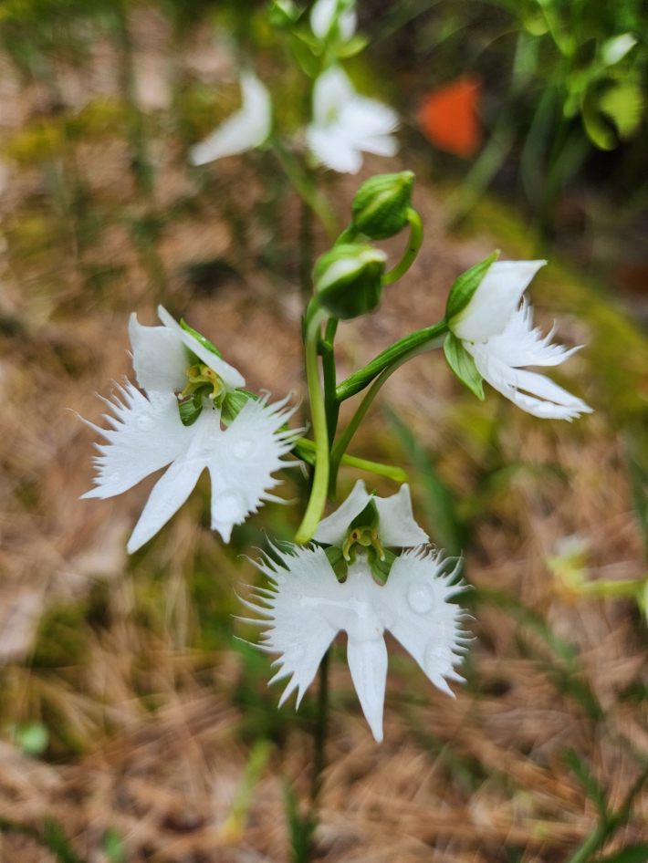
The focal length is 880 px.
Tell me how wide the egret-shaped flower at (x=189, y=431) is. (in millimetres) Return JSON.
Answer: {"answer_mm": 30}
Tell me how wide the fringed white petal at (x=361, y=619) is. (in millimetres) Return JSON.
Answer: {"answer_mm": 29}
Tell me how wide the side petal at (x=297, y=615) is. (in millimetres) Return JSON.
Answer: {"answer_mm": 12}
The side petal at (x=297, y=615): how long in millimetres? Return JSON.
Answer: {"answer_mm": 21}
